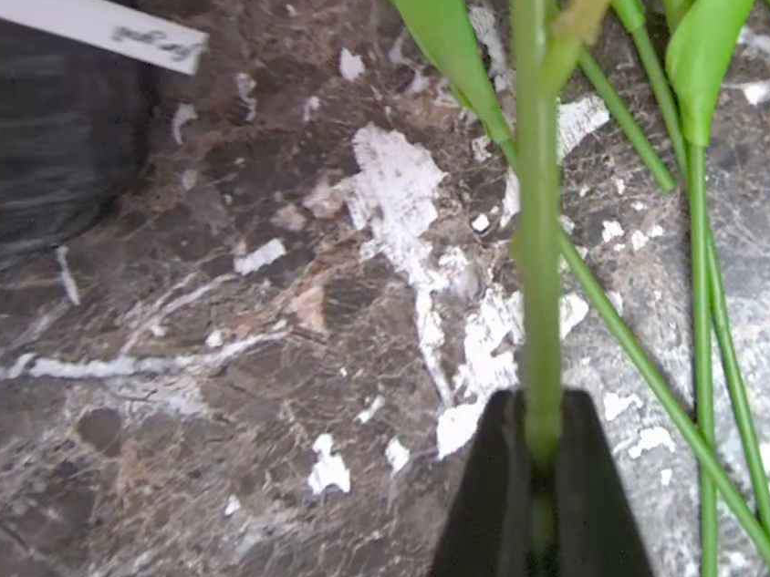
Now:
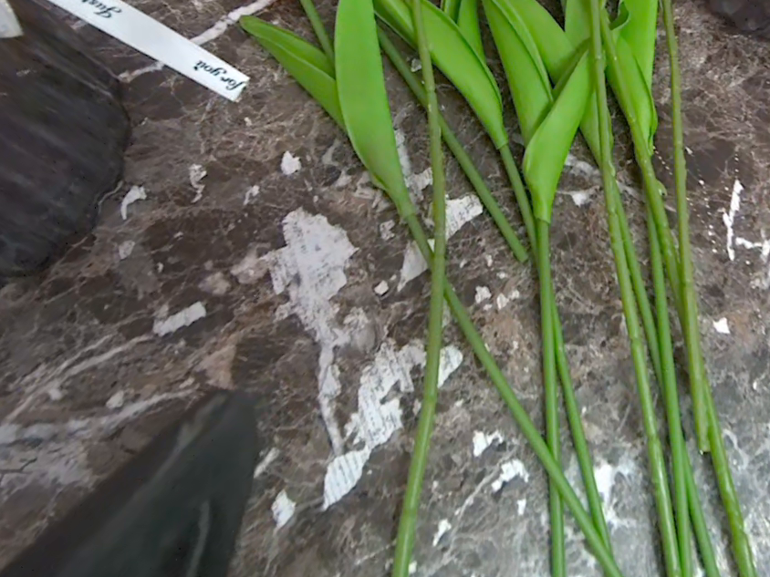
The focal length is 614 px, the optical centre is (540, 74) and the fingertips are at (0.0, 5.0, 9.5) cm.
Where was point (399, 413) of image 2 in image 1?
[513, 368]
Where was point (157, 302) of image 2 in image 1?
[233, 238]
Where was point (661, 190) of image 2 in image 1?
out of view
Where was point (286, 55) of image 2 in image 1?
out of view
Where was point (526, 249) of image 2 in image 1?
[672, 171]
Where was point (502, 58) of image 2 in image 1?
out of view
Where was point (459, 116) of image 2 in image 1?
out of view
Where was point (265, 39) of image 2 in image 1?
out of view
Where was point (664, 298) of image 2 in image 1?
out of view
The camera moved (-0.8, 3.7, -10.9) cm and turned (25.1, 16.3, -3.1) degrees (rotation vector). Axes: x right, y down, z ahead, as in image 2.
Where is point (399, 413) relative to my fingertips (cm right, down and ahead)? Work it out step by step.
Same point in image 1: (513, 368)
Lens distortion: small
Without the rotation = (513, 368) rotated by (-25.1, -16.3, 3.1) degrees = (238, 865)
Disparity in y = 865 - 413 = 452 px
Pixels from centre = 865 - 74 = 791 px
Depth = (focal length * move down - pixels from centre * move ahead) / disparity = (614 * 3.7 - 791 * (-10.9)) / 452 = (2271.8 - (-8621.9)) / 452 = 10893.7 / 452 = 24.1 cm
Right of the camera ~ -5.5 cm
Down from the camera ~ 12.5 cm
Offset = (right, down, depth) - fingertips = (-5.5, 12.5, 24.1) - (0.0, 5.0, 9.5) = (-5.5, 7.5, 14.6) cm
Between the fingers? no
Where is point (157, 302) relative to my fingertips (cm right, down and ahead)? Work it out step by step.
Same point in image 1: (233, 238)
Lens distortion: small
Without the rotation = (233, 238) rotated by (-25.1, -16.3, 3.1) degrees = (-209, 662)
Disparity in x = -209 - 157 = -366 px
Pixels from centre = -209 - 540 = -749 px
Depth = (focal length * move right - pixels from centre * move ahead) / disparity = (614 * (-0.8) - (-749) * (-10.9)) / (-366) = (-491.2 - 8164.1) / (-366) = -8655.3 / (-366) = 23.6 cm
Right of the camera ~ -14.7 cm
Down from the camera ~ 8.2 cm
Offset = (right, down, depth) - fingertips = (-14.7, 8.2, 23.6) - (0.0, 5.0, 9.5) = (-14.7, 3.2, 14.1) cm
Between the fingers? no
